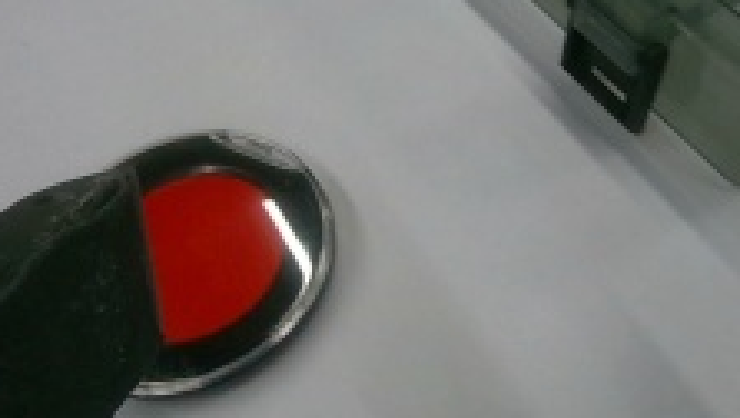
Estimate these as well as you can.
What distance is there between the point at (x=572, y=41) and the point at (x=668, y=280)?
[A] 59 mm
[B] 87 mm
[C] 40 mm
A
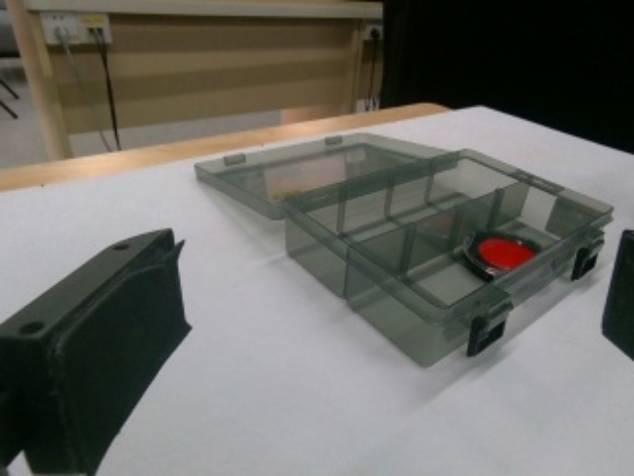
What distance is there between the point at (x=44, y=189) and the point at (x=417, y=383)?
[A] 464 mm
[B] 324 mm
B
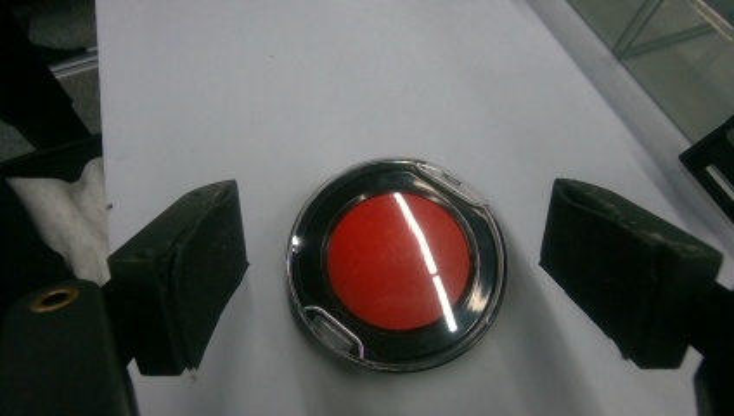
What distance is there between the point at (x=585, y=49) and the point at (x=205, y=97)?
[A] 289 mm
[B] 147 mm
B
